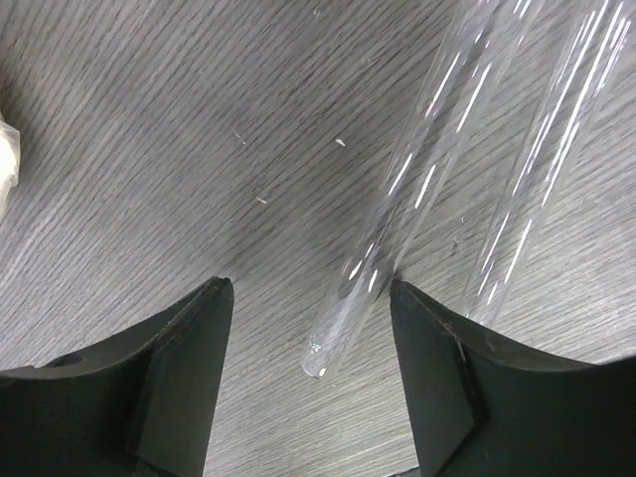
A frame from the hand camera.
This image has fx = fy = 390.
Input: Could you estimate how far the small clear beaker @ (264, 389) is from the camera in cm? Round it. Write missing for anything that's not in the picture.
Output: missing
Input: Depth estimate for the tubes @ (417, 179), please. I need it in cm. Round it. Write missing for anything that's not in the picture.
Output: 13 cm.
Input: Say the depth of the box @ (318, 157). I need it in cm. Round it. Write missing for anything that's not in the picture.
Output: missing
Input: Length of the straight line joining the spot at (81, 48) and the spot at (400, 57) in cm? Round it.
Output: 9 cm.
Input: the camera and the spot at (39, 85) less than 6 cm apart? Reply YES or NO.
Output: NO.
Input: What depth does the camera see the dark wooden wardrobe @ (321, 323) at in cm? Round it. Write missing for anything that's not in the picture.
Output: missing
